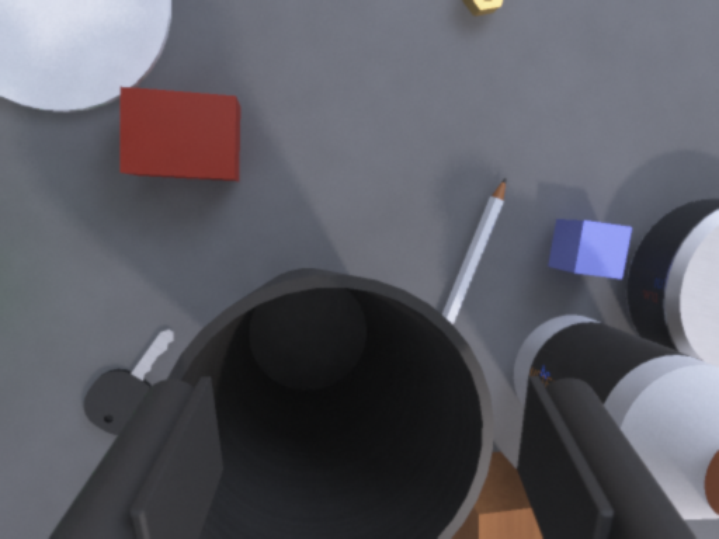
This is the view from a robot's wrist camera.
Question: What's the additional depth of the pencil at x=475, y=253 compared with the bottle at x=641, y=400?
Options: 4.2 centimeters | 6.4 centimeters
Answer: 6.4 centimeters

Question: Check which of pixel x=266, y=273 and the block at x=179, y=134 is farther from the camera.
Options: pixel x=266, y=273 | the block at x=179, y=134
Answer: pixel x=266, y=273

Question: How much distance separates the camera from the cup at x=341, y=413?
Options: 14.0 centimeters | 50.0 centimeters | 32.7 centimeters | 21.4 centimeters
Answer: 21.4 centimeters

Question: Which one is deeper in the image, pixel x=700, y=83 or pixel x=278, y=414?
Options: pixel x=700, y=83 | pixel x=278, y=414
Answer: pixel x=700, y=83

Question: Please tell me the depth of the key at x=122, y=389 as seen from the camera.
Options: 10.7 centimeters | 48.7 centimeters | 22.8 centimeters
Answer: 22.8 centimeters

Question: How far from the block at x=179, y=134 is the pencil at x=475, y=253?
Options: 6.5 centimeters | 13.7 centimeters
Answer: 13.7 centimeters

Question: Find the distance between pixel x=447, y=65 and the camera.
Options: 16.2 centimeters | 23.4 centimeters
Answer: 23.4 centimeters

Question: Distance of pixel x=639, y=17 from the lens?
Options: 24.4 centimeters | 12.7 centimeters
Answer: 24.4 centimeters

